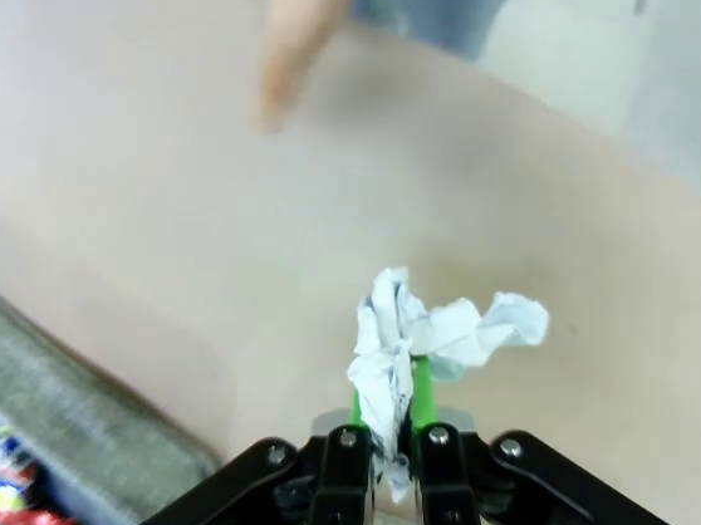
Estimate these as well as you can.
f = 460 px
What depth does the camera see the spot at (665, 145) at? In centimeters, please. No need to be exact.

That's 93 centimeters.

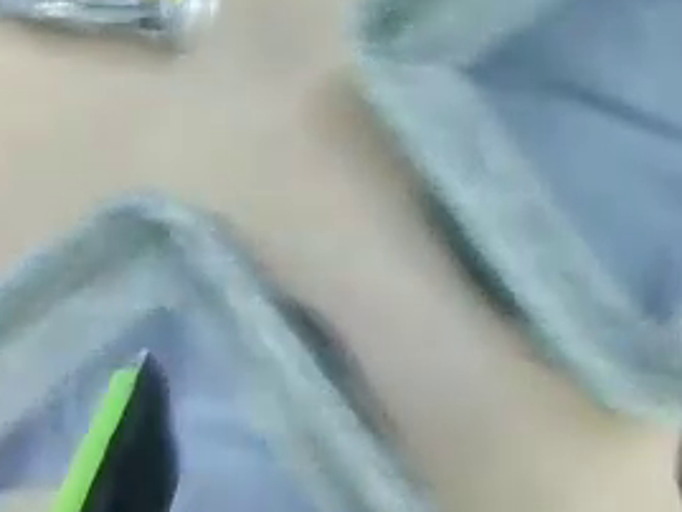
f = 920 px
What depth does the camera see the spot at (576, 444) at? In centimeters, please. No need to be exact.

That's 41 centimeters.

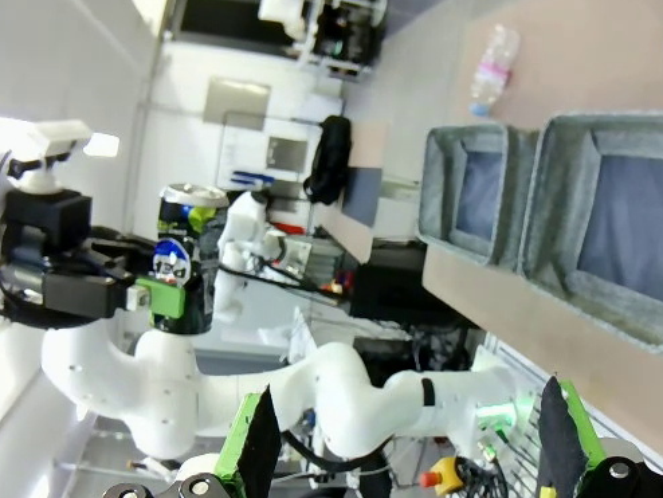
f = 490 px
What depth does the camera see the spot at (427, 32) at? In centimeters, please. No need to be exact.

That's 371 centimeters.

